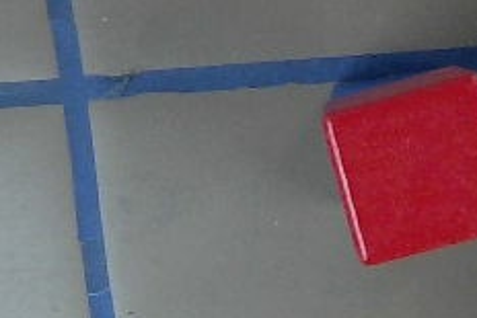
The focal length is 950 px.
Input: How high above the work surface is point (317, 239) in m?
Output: 0.000 m
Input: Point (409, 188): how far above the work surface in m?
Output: 0.094 m
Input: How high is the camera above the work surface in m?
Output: 0.386 m
